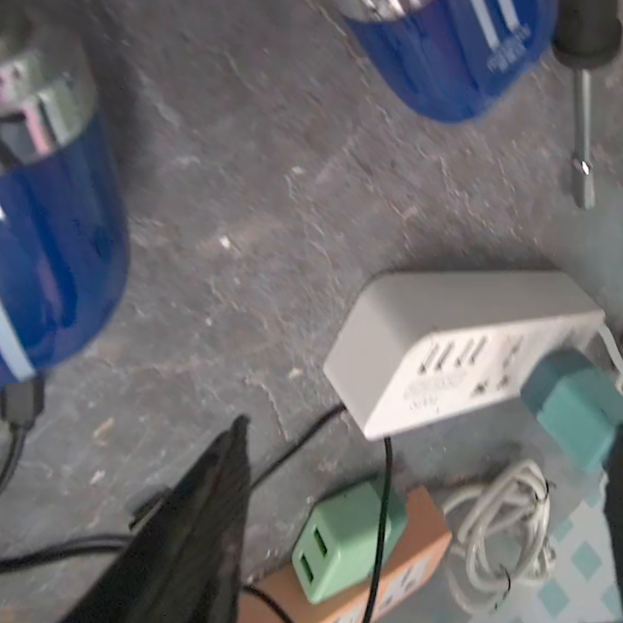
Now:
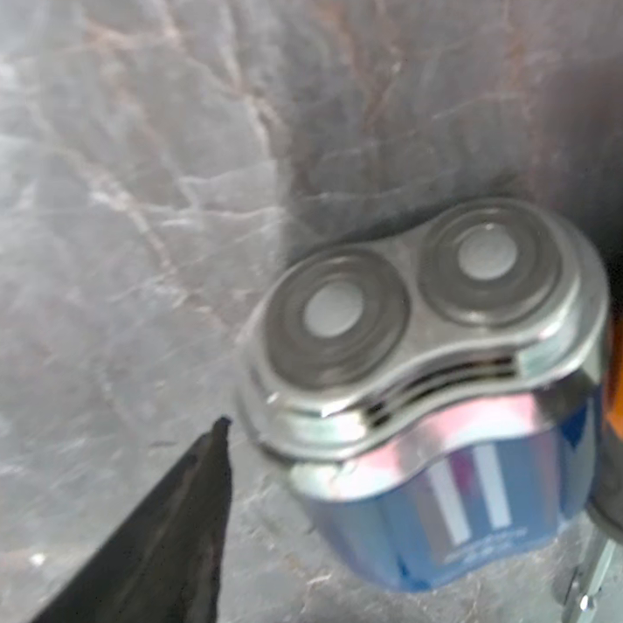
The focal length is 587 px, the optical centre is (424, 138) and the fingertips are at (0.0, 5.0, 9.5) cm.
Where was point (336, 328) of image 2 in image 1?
out of view
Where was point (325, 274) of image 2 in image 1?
out of view
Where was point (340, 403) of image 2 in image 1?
out of view
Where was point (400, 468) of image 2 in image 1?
out of view
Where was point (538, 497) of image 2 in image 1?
out of view
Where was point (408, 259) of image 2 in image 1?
out of view
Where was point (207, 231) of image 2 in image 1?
out of view
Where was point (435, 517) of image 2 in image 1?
[474, 20]
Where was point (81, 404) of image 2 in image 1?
[221, 85]
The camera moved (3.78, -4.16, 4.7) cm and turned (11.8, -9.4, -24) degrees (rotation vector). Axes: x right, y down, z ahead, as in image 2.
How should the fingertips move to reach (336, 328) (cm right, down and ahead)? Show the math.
Match in image 1: out of view, so can't triangulate
Depth ≈ 8.4 cm
Right of the camera = (x - centre x) × depth / focal length = (336 - 424) × 8.4 / 587 = -1.3 cm
Down from the camera = (y - centre y) × depth / focal length = (328 - 138) × 8.4 / 587 = 2.7 cm
Offset = (right, down, depth) - fingertips = (-1.3, 2.7, 8.4) - (0.0, 5.0, 9.5) = (-1.3, -2.3, -1.1) cm
Between the fingers? no
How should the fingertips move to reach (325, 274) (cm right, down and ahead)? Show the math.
Match in image 1: out of view, so can't triangulate
Depth ≈ 9.0 cm
Right of the camera = (x - centre x) × depth / focal length = (325 - 424) × 9.0 / 587 = -1.5 cm
Down from the camera = (y - centre y) × depth / focal length = (274 - 138) × 9.0 / 587 = 2.1 cm
Offset = (right, down, depth) - fingertips = (-1.5, 2.1, 9.0) - (0.0, 5.0, 9.5) = (-1.5, -2.9, -0.5) cm
Between the fingers? no
